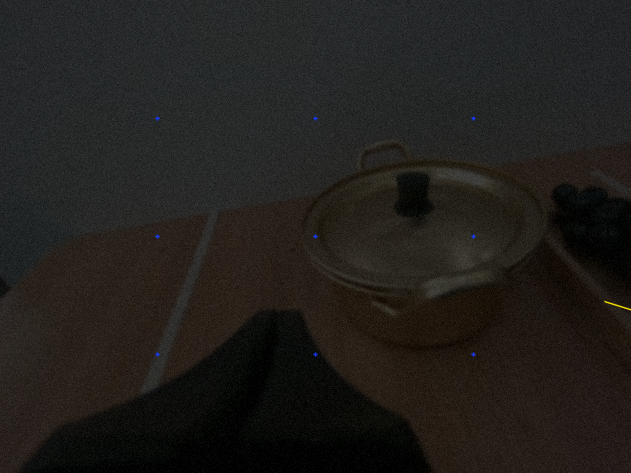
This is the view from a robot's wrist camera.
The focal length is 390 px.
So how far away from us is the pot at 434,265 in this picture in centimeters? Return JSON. {"answer_cm": 23.1}
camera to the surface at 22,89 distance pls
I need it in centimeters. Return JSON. {"answer_cm": 40.9}
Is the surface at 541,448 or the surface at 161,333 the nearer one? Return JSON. {"answer": "surface at 541,448"}
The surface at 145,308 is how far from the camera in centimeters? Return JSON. {"answer_cm": 35.5}
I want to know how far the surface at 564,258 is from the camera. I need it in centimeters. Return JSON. {"answer_cm": 28.2}
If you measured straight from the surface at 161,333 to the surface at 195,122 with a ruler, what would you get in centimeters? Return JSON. {"answer_cm": 24.2}
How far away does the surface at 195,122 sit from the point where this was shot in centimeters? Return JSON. {"answer_cm": 43.9}
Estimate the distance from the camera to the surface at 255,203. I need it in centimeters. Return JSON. {"answer_cm": 49.9}
